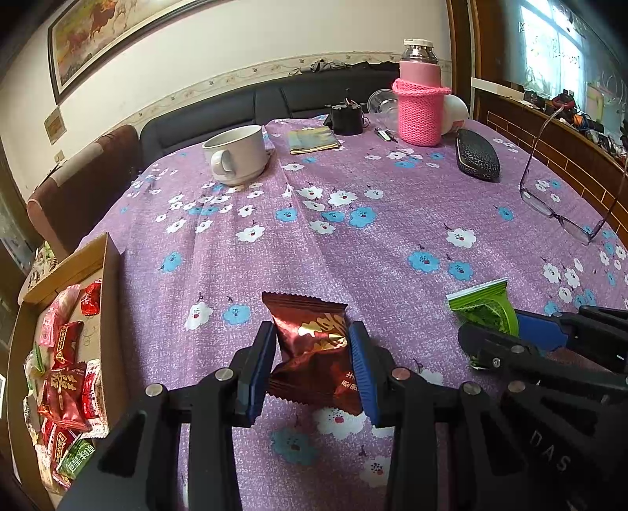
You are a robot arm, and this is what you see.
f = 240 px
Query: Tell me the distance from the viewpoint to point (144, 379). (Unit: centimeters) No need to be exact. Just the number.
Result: 13
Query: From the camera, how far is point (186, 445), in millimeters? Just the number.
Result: 98
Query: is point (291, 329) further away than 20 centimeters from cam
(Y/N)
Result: N
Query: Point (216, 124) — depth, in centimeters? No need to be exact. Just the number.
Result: 114
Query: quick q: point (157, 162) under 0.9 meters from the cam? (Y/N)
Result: Y
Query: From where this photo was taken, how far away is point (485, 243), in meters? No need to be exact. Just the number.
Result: 0.17
